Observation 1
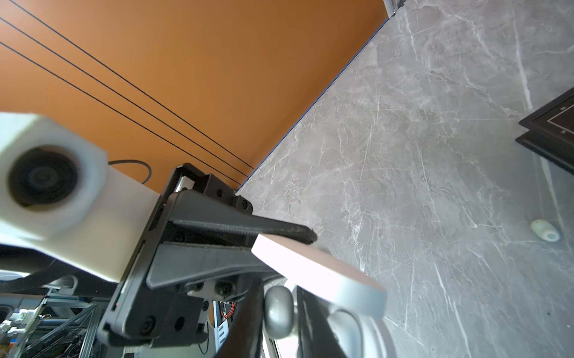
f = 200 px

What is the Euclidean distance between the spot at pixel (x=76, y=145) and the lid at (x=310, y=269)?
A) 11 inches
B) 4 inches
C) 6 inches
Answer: B)
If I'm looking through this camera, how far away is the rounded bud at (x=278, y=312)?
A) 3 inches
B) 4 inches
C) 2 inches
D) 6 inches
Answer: A)
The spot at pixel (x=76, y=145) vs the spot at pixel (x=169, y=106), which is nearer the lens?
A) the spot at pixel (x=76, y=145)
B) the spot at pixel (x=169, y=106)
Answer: A)
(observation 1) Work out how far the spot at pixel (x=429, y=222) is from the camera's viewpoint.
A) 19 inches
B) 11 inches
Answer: B)
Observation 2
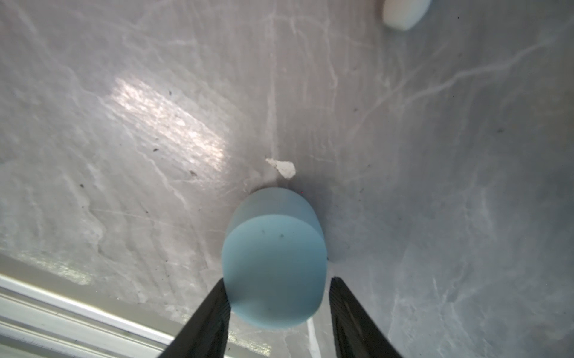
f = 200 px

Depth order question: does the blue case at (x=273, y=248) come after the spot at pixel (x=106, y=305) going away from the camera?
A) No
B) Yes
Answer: A)
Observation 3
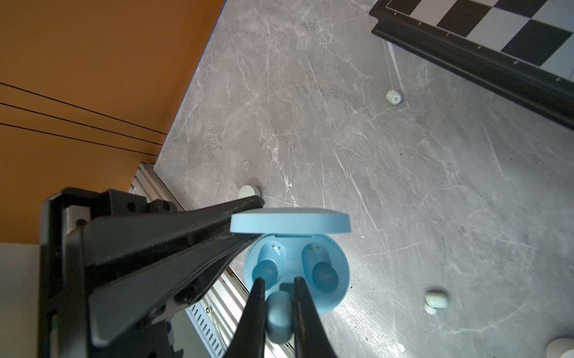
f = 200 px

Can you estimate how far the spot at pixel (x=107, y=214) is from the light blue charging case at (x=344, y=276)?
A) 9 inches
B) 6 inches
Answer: B)
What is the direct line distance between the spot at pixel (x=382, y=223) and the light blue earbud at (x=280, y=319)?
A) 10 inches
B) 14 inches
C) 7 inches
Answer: A)
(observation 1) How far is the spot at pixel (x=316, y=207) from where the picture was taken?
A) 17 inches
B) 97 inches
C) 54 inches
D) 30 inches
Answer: A)
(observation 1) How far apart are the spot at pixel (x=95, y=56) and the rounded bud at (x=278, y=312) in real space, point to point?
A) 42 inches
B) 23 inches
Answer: B)
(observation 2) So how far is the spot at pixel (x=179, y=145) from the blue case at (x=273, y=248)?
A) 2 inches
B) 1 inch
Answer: A)
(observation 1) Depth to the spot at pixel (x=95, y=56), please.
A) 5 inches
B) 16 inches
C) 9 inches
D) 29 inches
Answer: B)
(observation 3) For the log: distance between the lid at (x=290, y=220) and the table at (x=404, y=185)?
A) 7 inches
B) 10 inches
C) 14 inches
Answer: B)
